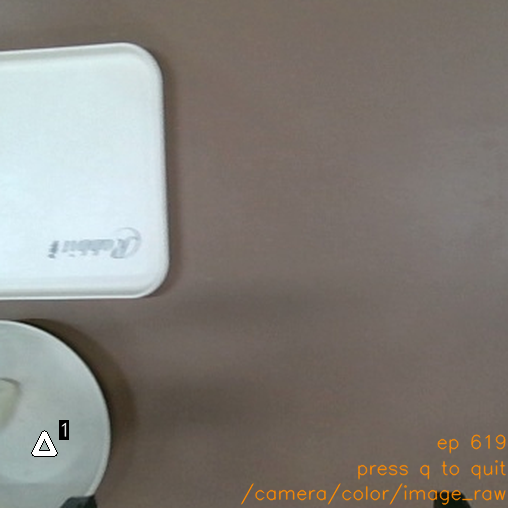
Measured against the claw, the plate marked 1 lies left.
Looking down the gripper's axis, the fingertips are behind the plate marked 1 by three hundred sixty-one millimetres.
